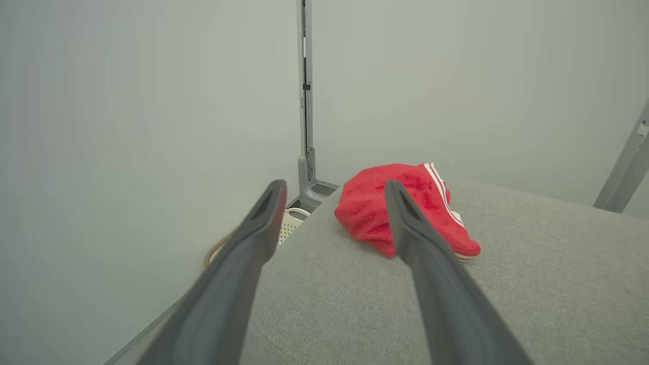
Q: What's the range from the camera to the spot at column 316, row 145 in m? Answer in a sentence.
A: Seen from the camera, the spot at column 316, row 145 lies at a depth of 1.068 metres.
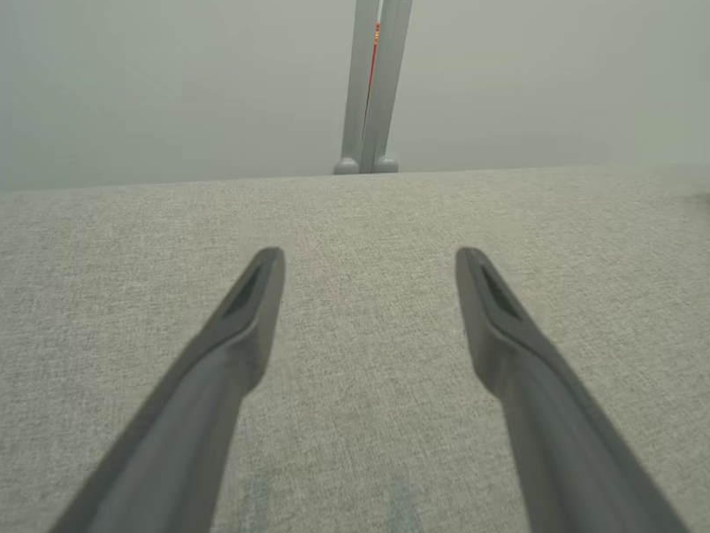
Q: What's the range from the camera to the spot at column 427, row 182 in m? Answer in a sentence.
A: Seen from the camera, the spot at column 427, row 182 lies at a depth of 0.358 metres.
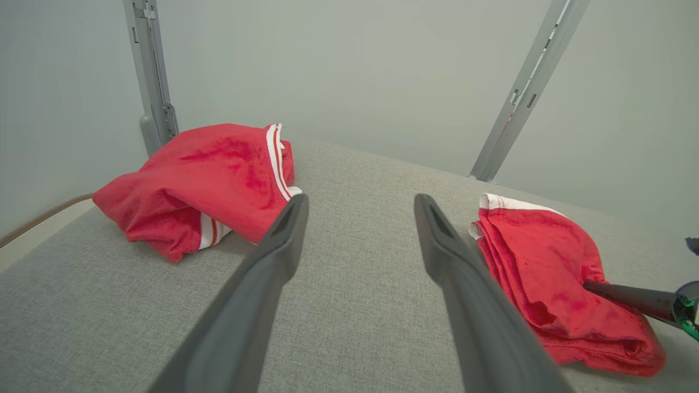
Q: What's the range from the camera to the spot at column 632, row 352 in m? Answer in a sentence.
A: Seen from the camera, the spot at column 632, row 352 lies at a depth of 0.207 metres.
